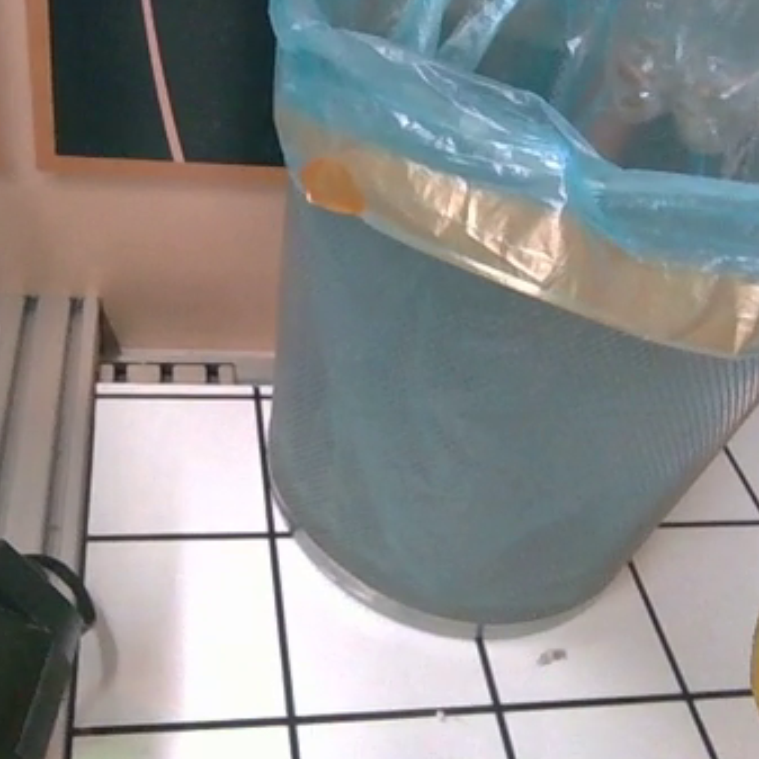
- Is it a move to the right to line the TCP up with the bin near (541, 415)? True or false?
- True
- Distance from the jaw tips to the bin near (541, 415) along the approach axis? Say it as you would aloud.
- Twenty centimetres
